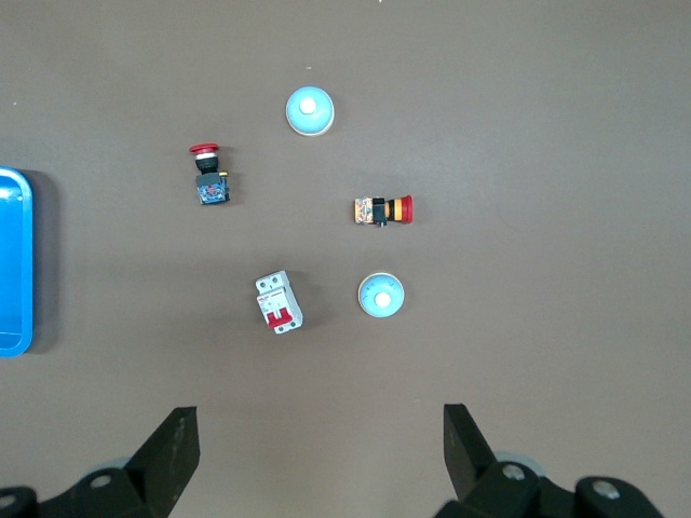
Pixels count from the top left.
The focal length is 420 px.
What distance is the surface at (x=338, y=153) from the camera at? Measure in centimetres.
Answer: Depth: 57.2 cm.
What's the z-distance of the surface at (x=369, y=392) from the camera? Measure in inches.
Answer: Depth: 24.1 in.
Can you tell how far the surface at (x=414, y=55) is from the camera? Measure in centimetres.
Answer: The depth is 55.5 cm.
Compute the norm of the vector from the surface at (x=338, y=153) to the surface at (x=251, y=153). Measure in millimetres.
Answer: 120 mm or so.
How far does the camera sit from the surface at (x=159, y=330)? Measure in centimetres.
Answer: 60.4 cm, roughly.
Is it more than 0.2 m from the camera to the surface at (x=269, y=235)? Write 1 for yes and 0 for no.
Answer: 1
